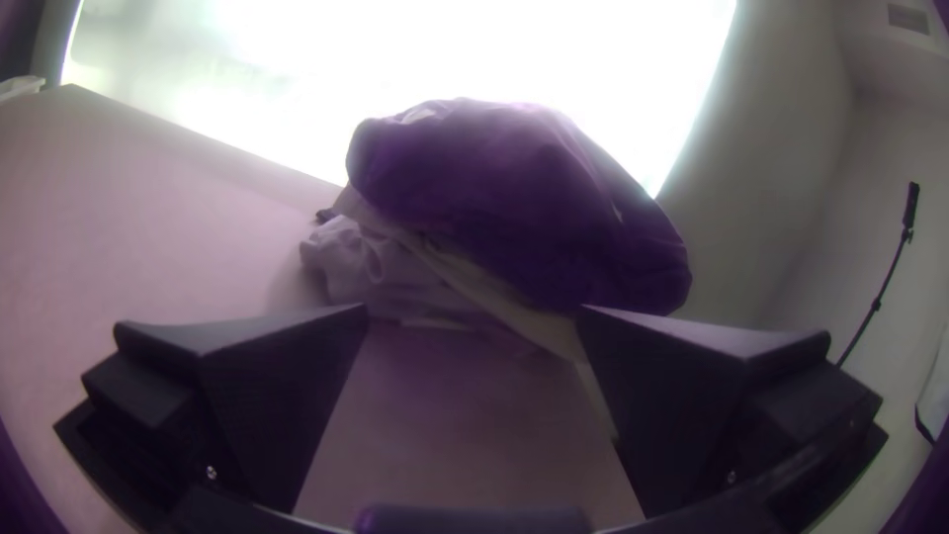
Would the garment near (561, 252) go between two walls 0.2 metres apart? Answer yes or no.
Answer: Yes.
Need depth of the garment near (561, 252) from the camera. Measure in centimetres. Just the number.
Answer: 30.8
